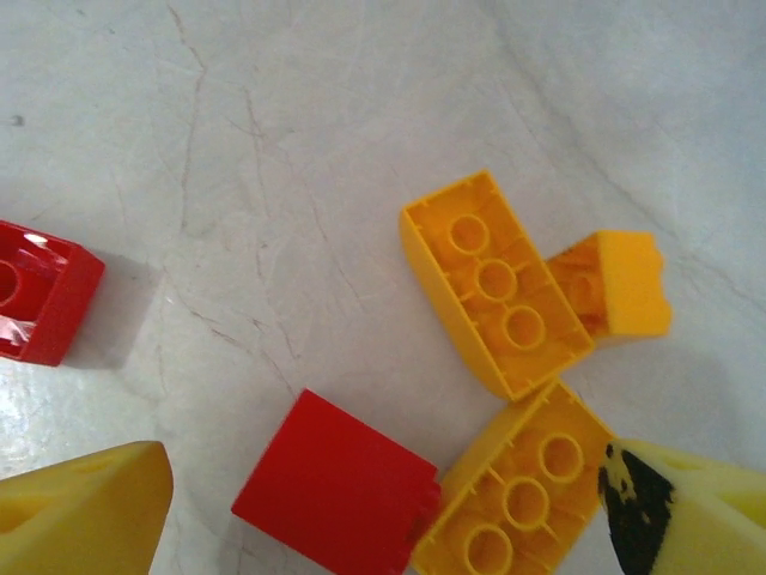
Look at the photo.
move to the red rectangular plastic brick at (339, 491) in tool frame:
1.0 centimeters to the left, 1.6 centimeters down and 0.7 centimeters forward
